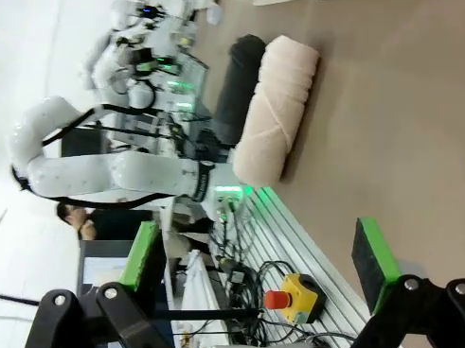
To fit around the pale pink towel, the fingers should spread 7.7 centimetres.
The estimate for the length of the pale pink towel is 21.3 centimetres.
The scene depth at the pale pink towel is 45.9 centimetres.
